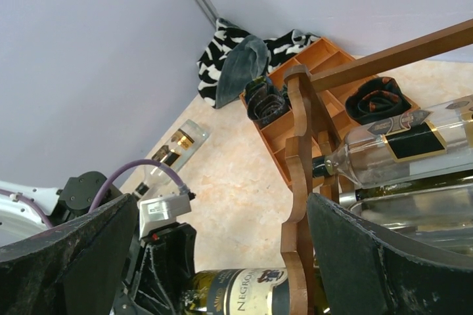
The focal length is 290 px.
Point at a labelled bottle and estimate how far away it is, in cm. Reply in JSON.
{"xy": [443, 139], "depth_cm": 28.8}
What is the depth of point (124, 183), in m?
0.96
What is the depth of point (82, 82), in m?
0.83
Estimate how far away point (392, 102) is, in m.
0.50
